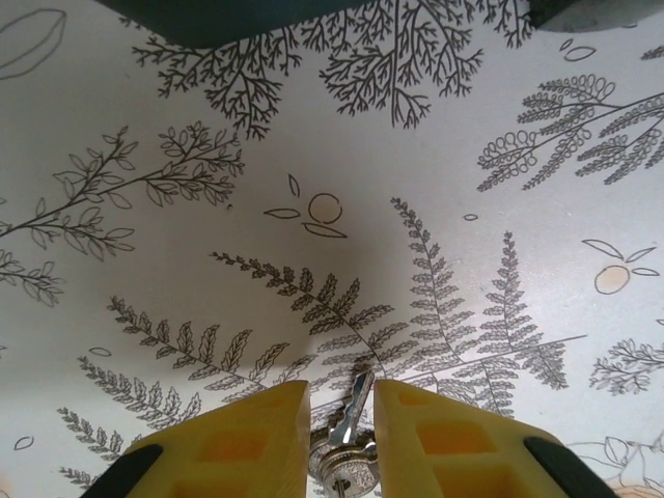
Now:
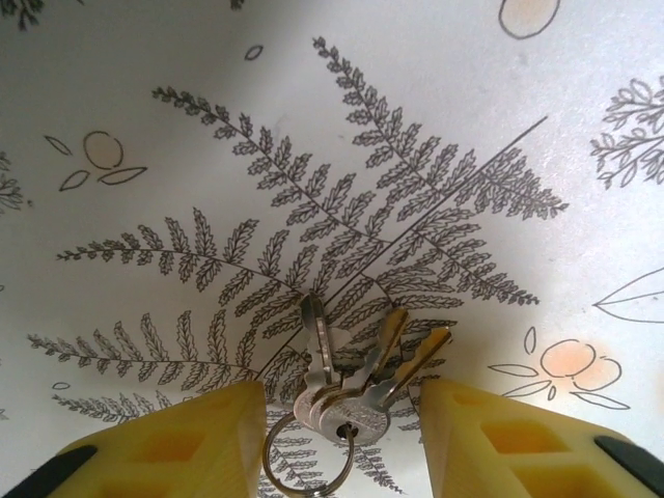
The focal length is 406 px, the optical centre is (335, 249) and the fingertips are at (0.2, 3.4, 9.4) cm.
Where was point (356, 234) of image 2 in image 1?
[447, 348]
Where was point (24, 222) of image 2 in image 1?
[210, 216]
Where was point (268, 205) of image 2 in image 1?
[408, 303]
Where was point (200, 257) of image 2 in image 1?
[332, 312]
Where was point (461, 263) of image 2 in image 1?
[494, 393]
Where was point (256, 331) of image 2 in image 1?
[328, 380]
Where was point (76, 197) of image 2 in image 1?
[272, 224]
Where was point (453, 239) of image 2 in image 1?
[499, 377]
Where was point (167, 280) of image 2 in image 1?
[291, 314]
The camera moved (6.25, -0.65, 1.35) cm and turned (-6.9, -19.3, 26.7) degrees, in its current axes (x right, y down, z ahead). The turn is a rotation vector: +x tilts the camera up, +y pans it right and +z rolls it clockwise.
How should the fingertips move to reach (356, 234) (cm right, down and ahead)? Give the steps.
In image 1: (447, 348)
Lens distortion: small
With the camera's turn undone = (447, 348) rotated by (6.9, 19.3, -26.7) degrees = (637, 206)
Parallax in x = 637 - 356 = 281 px
Pixels from centre = 637 - 335 = 302 px
Depth = (focal length * move right - pixels from centre * move ahead) / parallax = (406 * 6.25 - 302 * 1.35) / 281 = (2537.5 - 407.7) / 281 = 2129.8 / 281 = 7.6 cm
Right of the camera = (x - centre x) * depth / focal length = (356 - 335) * 7.6 / 406 = 0.4 cm
Down from the camera = (y - centre y) * depth / focal length = (234 - 249) * 7.6 / 406 = -0.3 cm
From the fingertips = (right, down, depth) - fingertips = (0.4, -0.3, 7.6) - (0.2, 3.4, 9.4) = (0.2, -3.7, -1.8) cm
If I closed now, would that point be between the fingertips? no
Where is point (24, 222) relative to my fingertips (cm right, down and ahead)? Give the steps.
In image 1: (210, 216)
Lens distortion: small
With the camera's turn undone = (210, 216) rotated by (6.9, 19.3, -26.7) degrees = (333, 197)
Parallax in x = 333 - 24 = 309 px
Pixels from centre = 333 - 335 = -2 px
Depth = (focal length * move right - pixels from centre * move ahead) / parallax = (406 * 6.25 - (-2) * 1.35) / 309 = (2537.5 - (-2.7)) / 309 = 2540.2 / 309 = 8.2 cm
Right of the camera = (x - centre x) * depth / focal length = (24 - 335) * 8.2 / 406 = -6.3 cm
Down from the camera = (y - centre y) * depth / focal length = (222 - 249) * 8.2 / 406 = -0.5 cm
From the fingertips = (right, down, depth) - fingertips = (-6.3, -0.5, 8.2) - (0.2, 3.4, 9.4) = (-6.5, -3.9, -1.2) cm
If I closed now, would that point be between the fingertips? no
